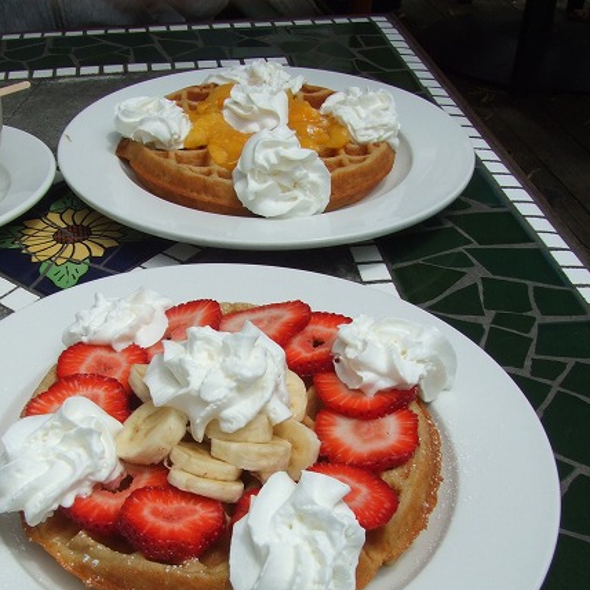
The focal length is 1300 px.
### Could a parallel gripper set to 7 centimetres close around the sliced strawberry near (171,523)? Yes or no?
yes

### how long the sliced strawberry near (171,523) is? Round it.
4 centimetres

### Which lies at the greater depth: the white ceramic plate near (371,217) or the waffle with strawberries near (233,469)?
the white ceramic plate

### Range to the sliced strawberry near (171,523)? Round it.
54 centimetres

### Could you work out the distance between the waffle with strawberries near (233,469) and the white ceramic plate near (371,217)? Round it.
24 centimetres

